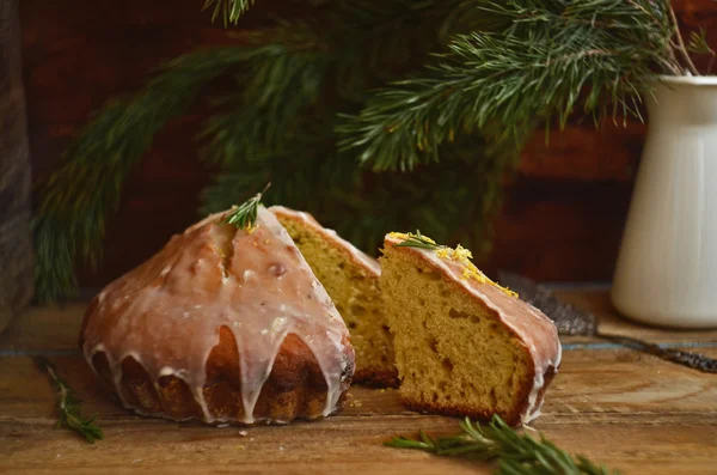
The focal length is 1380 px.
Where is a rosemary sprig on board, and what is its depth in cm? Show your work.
Pixel: (69, 405)
Opposite edges: (38, 357), (93, 443)
Apparent span = √((93 − 38)² + (443 − 357)²) = 102 px
Real span ≈ 6.4 cm
Distance from the camera = focal length × real span ÷ apparent span = 1380 × 6.4 ÷ 102 = 86.6 cm
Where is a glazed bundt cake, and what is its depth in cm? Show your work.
Pixel: (221, 329)
Opposite edges: (83, 324), (348, 336)
Apparent span = √((348 − 83)² + (336 − 324)²) = 265 px
Real span ≈ 16.5 cm
Distance from the camera = focal length × real span ÷ apparent span = 1380 × 16.5 ÷ 265 = 85.9 cm
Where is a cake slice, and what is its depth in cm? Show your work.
Pixel: (463, 334)
Opposite edges: (384, 245), (537, 415)
Apparent span = √((537 − 384)² + (415 − 245)²) = 229 px
Real span ≈ 14.4 cm
Distance from the camera = focal length × real span ÷ apparent span = 1380 × 14.4 ÷ 229 = 86.8 cm
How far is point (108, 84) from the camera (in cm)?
106.5
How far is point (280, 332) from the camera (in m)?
0.85
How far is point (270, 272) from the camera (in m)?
0.88
